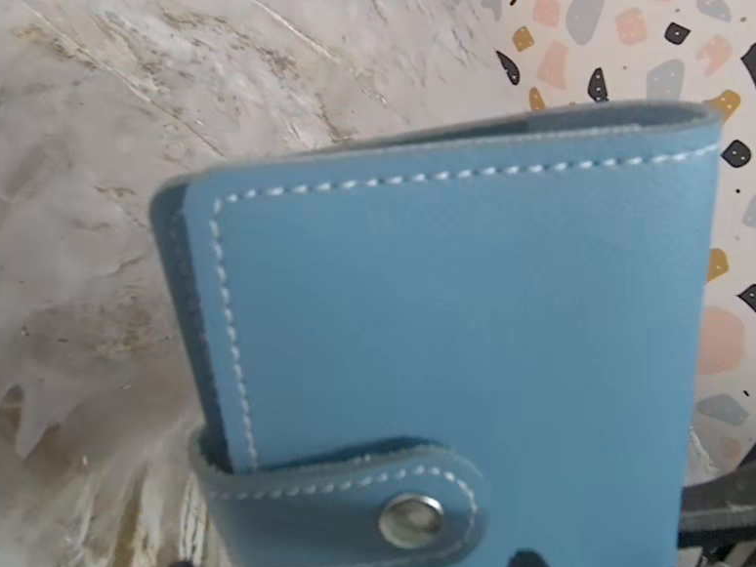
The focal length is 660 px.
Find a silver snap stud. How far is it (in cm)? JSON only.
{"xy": [413, 514], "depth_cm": 10.1}
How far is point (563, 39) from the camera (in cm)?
65.2
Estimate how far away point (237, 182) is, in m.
0.084
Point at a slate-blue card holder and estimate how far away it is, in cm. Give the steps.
Position in the image: (440, 299)
Edge pixels: (190, 456), (693, 375)
Span in the image = sqrt((693 - 190)**2 + (456 - 375)**2) = 509 px
Physical span ~ 7.8 cm
Distance = focal length * physical span / span in the image = 660 * 7.8 / 509 = 10.1 cm
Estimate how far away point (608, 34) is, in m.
0.627
